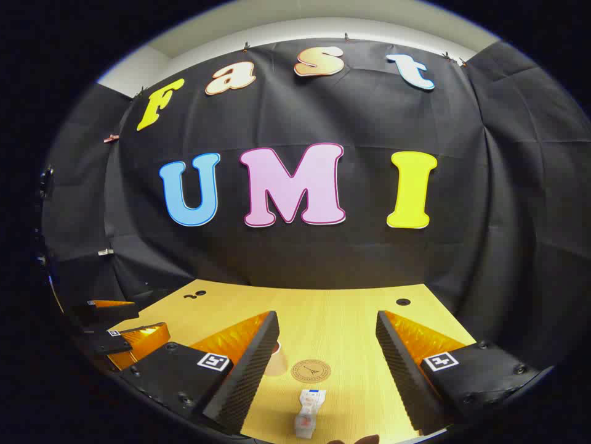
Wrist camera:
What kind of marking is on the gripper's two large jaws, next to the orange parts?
Black-and-white square markers

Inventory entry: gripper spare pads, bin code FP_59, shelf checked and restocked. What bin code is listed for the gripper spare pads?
FP_59

If I'm looking through this camera, how far away is the coaster at (311, 370), in cm?
31.5

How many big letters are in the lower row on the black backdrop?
Three

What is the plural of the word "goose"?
The plural of "goose" is "geese".

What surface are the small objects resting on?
They are on a light wood-coloured tabletop.

